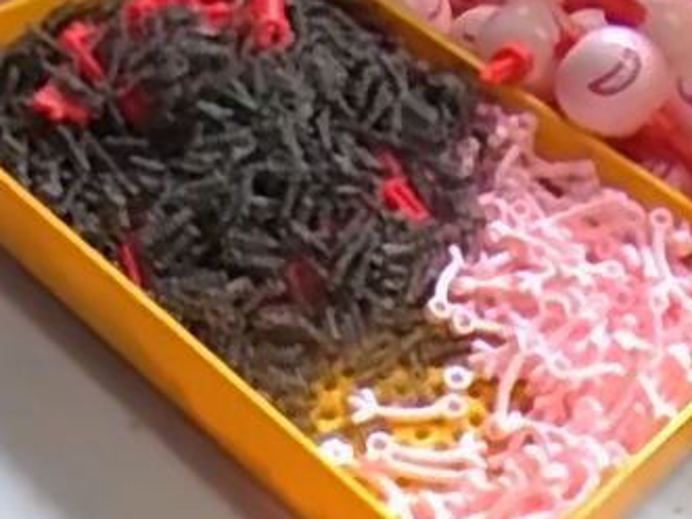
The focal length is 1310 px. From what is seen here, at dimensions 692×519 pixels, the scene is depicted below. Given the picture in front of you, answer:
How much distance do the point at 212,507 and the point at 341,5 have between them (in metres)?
0.183

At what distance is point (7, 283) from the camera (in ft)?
1.271

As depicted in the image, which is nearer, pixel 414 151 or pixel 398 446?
pixel 398 446

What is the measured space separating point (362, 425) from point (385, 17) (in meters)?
0.158

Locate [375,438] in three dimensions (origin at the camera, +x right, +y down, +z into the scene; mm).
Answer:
(8, 46, 340)

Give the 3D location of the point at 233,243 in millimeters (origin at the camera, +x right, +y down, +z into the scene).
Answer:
(-30, -4, 360)

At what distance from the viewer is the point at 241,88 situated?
15.19 inches

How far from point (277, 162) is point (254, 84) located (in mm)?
29

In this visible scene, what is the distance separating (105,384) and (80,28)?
116 mm

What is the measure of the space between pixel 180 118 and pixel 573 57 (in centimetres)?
12.0

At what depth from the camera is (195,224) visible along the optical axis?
364 mm

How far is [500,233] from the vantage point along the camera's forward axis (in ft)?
1.269

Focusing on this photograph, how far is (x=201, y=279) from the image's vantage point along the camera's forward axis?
0.355m

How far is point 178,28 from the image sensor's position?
407mm

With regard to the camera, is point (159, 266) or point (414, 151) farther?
point (414, 151)

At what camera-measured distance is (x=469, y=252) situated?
0.387 metres

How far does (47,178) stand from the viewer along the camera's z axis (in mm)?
385

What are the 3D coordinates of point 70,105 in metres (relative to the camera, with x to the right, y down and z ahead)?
(-0.082, -0.046, 0.398)

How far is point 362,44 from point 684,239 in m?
0.124

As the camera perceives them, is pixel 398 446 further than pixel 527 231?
No

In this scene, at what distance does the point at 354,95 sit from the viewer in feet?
1.330
